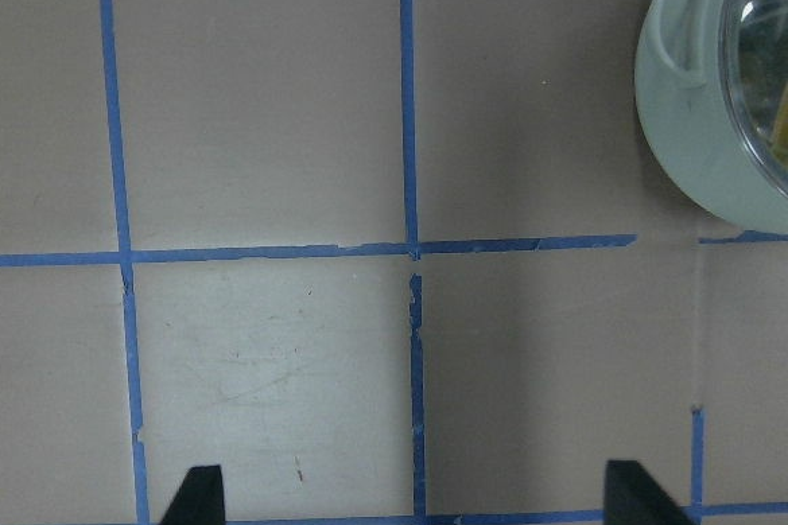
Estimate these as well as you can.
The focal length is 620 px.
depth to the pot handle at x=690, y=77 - 0.387 m
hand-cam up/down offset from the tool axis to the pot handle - 0.141 m up
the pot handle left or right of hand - right
